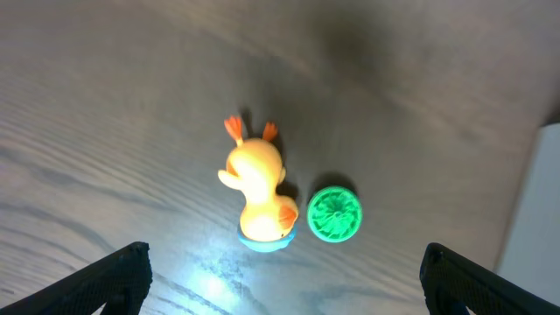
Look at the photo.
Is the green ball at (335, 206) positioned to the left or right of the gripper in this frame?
right
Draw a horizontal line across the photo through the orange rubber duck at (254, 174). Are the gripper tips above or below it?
Below
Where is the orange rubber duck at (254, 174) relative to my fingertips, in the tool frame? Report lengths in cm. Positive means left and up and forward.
[2.4, -5.0, 14.5]
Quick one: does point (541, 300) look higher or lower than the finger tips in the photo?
Lower
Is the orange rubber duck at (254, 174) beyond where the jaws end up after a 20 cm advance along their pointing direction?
Nope
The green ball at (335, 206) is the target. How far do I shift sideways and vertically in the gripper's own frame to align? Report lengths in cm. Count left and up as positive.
[-5.0, -8.6]
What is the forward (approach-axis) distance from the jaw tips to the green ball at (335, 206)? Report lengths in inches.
5.9
